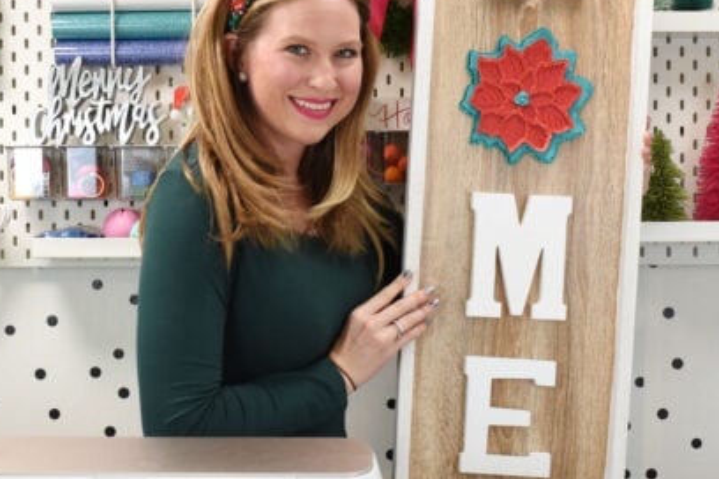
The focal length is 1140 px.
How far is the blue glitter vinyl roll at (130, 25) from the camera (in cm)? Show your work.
Edges: (51, 27), (191, 24)
Actual span ≈ 31.8 cm
Span in the image = √((191 − 51)² + (27 − 24)²) = 140 px
Distance = focal length × actual span ÷ span in the image = 1140 × 31.8 ÷ 140 = 258.9 cm
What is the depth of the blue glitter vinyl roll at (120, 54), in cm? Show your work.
Edges: (53, 52), (185, 52)
Actual span ≈ 30.1 cm
Span in the image = 185 − 53 = 132 px
Distance = focal length × actual span ÷ span in the image = 1140 × 30.1 ÷ 132 = 260.0 cm
